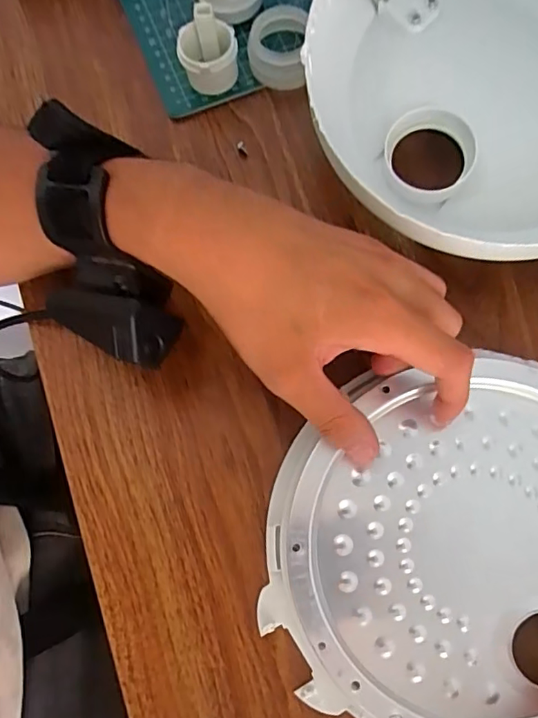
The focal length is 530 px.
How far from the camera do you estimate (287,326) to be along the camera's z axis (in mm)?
222

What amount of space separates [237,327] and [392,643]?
0.528 feet

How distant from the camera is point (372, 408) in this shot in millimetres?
256

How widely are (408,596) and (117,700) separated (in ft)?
0.882

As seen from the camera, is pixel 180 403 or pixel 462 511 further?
pixel 180 403

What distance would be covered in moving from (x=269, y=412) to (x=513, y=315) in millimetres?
148

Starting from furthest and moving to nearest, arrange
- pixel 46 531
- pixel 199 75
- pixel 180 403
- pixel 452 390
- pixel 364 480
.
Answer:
pixel 46 531 → pixel 199 75 → pixel 180 403 → pixel 364 480 → pixel 452 390

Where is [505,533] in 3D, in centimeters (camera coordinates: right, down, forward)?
(11.5, 8.5, 23.5)

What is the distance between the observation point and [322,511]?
25.0cm

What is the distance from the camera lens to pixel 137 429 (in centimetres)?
29.2

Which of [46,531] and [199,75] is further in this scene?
[46,531]

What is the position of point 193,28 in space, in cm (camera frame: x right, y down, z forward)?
(-4.1, -18.3, 34.3)

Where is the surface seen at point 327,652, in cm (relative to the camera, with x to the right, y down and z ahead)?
(2.7, 13.5, 21.9)

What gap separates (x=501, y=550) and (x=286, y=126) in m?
0.276

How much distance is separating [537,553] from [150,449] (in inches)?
8.07

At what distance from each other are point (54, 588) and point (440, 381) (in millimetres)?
332

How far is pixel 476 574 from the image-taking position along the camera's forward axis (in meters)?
0.229

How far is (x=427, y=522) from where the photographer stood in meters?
0.241

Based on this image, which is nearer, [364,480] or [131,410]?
[364,480]

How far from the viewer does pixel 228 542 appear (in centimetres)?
26.5

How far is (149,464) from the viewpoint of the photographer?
0.933 ft

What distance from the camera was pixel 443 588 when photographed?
0.229 m

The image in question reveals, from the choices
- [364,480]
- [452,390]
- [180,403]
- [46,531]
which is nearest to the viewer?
[452,390]
